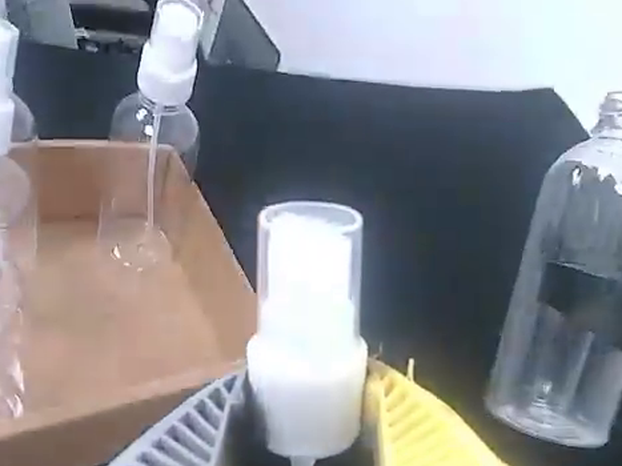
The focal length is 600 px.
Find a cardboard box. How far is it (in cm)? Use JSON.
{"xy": [119, 346], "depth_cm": 31.2}
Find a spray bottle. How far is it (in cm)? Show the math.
Location: (305, 349)
Edge pixels: (248, 361), (365, 361)
Size in pixels = 365 - 248 = 117 px
Real size ~ 2.4 cm
Depth = focal length * real size / size in pixels = 600 * 2.4 / 117 = 12.3 cm
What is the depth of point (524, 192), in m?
0.570
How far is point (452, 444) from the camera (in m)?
0.102
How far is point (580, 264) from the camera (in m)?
0.208
